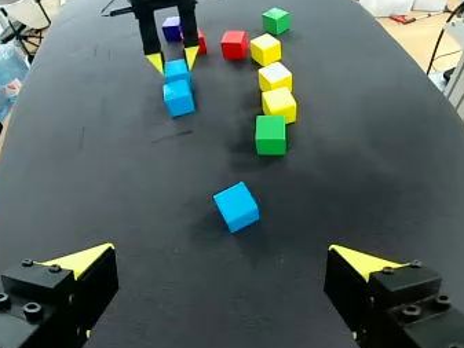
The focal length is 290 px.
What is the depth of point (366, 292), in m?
0.08
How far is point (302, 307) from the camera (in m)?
0.21
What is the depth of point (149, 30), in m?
0.34
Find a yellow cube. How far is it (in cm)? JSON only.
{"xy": [278, 102], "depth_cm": 30.6}
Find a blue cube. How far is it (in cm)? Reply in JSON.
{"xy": [236, 202], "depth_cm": 25.0}
